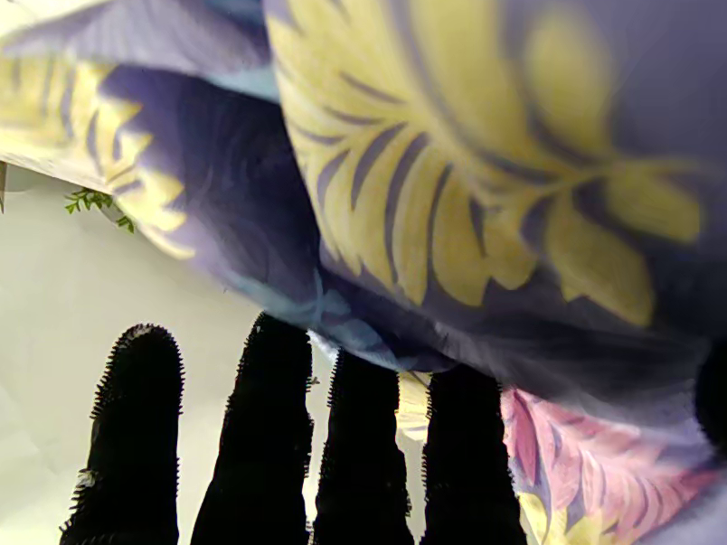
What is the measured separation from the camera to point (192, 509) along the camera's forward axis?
568mm

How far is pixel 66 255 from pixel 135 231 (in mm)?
85

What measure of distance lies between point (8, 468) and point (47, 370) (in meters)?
0.11

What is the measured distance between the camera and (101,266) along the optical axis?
59.4 centimetres

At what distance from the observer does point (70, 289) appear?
580 mm

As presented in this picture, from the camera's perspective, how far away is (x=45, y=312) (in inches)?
22.45

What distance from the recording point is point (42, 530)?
20.94 inches

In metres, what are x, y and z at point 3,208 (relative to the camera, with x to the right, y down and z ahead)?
(-0.442, -0.079, 0.582)

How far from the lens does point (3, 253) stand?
22.61 inches

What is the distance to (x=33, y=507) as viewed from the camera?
0.53m

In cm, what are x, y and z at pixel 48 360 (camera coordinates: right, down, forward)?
(-36.9, 10.3, 55.9)

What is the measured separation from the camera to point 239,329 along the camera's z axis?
2.027 ft

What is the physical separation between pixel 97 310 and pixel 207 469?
0.23m

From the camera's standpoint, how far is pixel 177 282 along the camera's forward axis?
61.0 cm

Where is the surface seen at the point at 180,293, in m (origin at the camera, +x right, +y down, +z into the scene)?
(-0.229, 0.026, 0.608)
